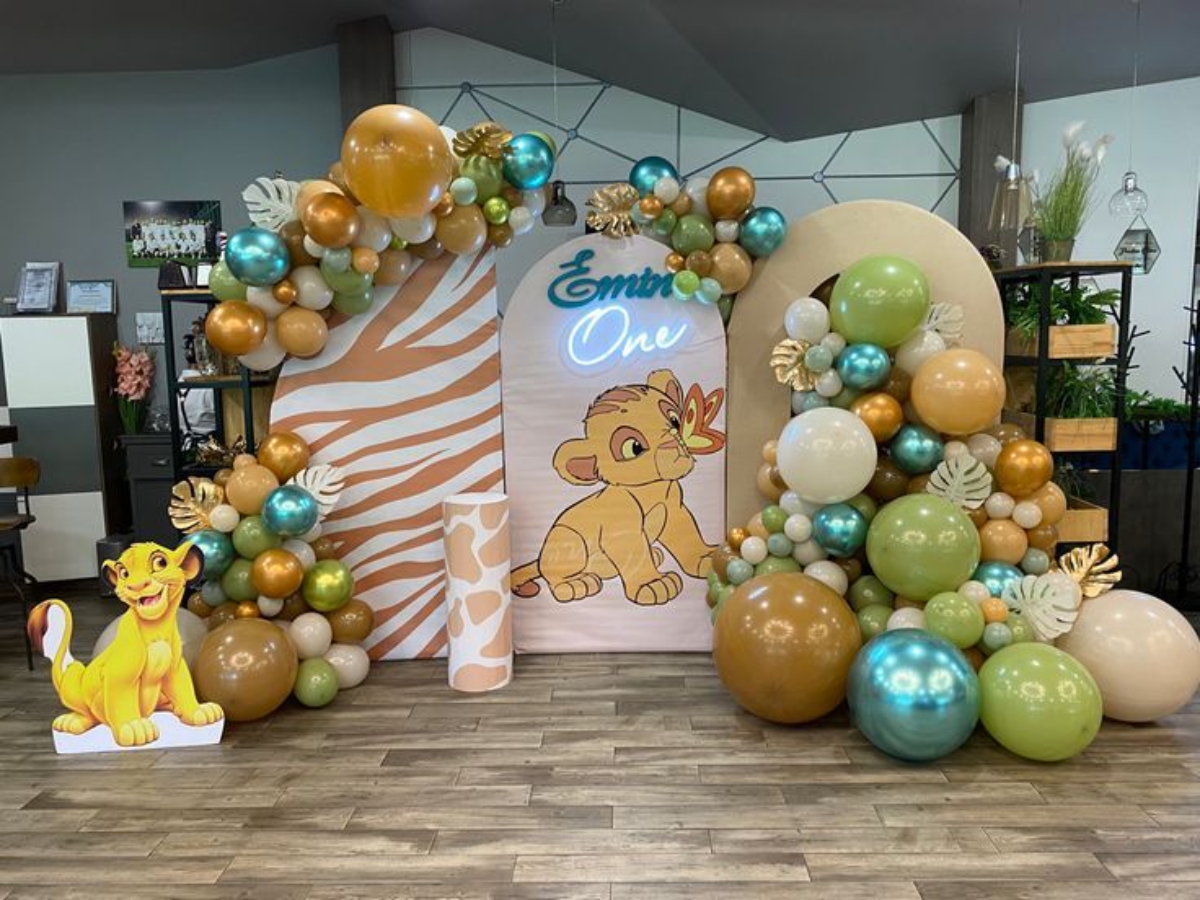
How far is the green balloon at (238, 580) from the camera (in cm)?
356.6
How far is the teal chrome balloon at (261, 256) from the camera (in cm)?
343.6
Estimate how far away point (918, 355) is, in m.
3.594
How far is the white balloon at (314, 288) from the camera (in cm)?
360.7
